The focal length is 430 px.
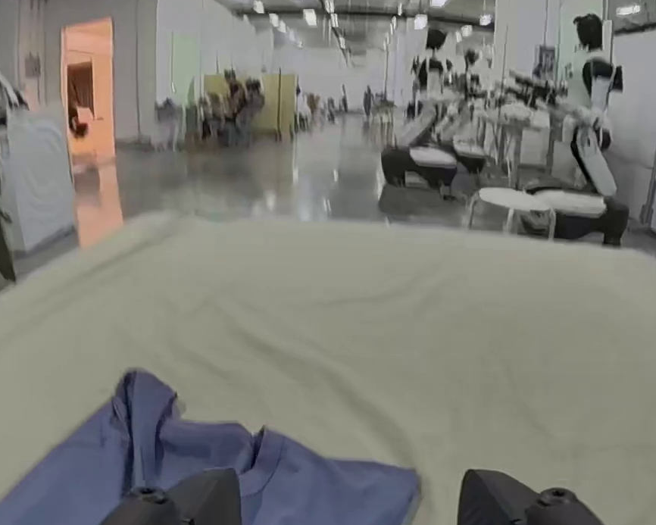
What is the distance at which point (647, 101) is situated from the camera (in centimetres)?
292.8

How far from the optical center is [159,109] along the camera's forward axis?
21.909ft

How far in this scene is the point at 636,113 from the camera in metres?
3.104

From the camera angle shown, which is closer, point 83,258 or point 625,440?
point 625,440

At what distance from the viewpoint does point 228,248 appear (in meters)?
0.909

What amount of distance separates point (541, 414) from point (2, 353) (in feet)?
2.325

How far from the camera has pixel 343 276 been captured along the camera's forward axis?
779mm

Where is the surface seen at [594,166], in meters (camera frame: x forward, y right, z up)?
(2.412, 1.718, 0.651)

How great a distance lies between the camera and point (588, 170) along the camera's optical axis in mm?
2433

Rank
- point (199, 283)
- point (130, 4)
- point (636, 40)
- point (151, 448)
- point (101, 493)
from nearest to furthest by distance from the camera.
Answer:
point (101, 493)
point (151, 448)
point (199, 283)
point (636, 40)
point (130, 4)

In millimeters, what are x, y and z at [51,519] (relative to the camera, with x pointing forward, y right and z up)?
(258, -225, -201)

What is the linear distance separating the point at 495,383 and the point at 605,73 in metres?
2.493

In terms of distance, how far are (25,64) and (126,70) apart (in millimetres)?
1896

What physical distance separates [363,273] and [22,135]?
2.241 metres

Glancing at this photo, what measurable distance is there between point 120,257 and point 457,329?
679 mm

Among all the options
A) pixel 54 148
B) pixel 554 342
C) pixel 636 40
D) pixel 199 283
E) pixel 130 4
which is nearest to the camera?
pixel 554 342

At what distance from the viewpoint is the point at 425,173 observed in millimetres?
3845

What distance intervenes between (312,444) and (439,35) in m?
4.129

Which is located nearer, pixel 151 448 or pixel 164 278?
pixel 151 448

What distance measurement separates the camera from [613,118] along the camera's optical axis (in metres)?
3.518

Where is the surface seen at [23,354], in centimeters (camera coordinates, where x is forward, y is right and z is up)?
(49.7, -42.6, -12.0)

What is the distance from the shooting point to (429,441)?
38.8 centimetres

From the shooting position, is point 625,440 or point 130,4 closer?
point 625,440
